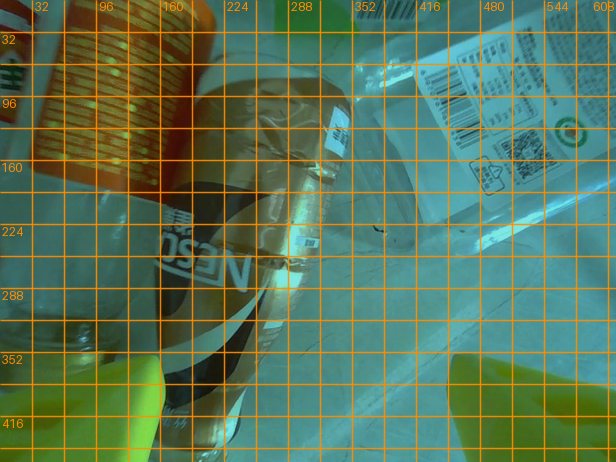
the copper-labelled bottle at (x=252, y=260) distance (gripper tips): 4.1cm
